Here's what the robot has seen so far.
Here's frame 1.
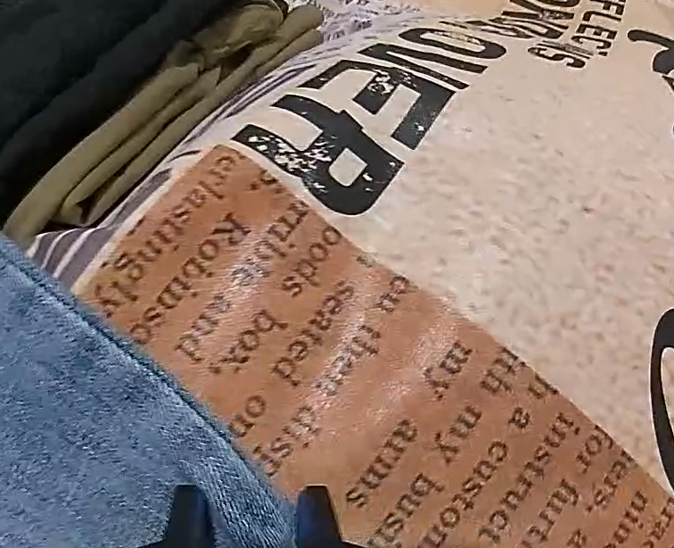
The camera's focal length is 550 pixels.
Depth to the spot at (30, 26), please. Approximately 0.199 metres.
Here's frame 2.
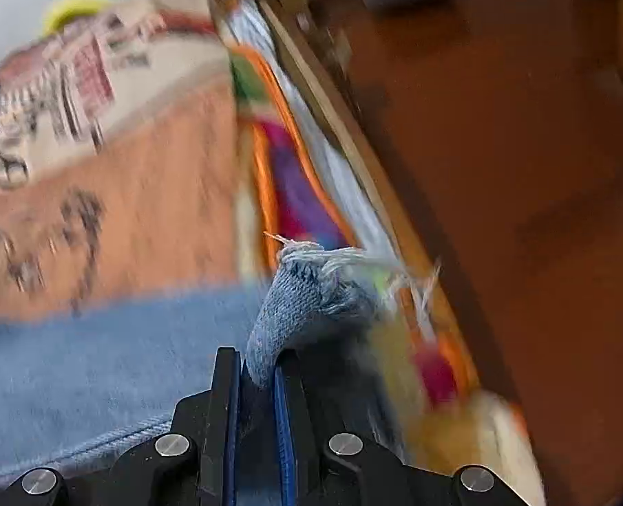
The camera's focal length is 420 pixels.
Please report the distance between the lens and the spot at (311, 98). Approximately 0.549 metres.
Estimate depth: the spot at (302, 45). Approximately 0.672 metres.
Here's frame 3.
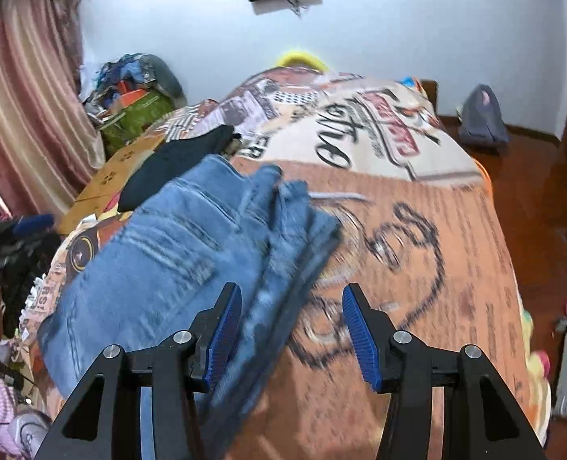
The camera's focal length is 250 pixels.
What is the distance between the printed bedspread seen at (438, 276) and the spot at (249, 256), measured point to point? Approximately 0.200 metres.
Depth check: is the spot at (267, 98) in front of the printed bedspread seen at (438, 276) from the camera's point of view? No.
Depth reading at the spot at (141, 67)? Approximately 1.235 metres.
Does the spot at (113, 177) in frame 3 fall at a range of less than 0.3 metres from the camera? No.
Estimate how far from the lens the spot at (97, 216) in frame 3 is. Approximately 0.611 metres.
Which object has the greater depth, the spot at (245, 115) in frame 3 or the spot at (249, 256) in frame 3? The spot at (245, 115) in frame 3.
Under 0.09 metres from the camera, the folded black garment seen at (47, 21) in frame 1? No.
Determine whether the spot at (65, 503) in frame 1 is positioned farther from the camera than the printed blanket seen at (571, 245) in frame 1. No.
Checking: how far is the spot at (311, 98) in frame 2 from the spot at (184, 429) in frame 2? Approximately 0.529 metres.
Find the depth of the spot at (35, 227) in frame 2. Approximately 0.319 metres.
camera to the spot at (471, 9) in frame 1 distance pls Approximately 0.315 metres.
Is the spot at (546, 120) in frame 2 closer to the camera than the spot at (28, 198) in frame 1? No.
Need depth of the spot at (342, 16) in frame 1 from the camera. Approximately 0.290 metres.
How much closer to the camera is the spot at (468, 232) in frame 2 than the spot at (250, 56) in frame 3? 0.520 metres.
